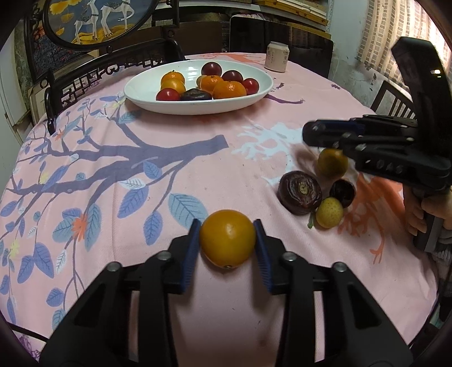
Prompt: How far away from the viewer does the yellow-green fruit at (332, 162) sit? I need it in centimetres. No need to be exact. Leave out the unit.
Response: 15

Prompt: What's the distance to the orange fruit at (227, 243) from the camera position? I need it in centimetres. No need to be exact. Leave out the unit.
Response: 9

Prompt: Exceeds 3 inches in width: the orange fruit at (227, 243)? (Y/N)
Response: N

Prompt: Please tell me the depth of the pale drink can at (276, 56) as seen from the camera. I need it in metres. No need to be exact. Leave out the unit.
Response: 0.38

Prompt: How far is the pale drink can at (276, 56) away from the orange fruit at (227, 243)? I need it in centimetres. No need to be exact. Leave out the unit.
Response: 49

